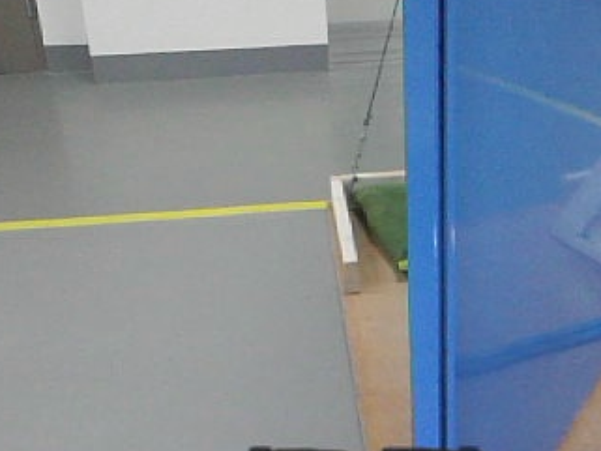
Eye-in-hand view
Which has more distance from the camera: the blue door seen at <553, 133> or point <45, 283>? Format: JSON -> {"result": "point <45, 283>"}
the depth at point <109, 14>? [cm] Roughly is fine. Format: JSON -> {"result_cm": 380}
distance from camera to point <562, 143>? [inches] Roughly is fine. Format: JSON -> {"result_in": 48}
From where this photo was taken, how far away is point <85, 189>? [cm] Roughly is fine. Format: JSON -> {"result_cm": 280}
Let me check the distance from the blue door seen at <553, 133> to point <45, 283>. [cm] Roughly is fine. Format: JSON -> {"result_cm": 143}
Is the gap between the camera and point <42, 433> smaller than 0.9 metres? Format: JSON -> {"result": false}
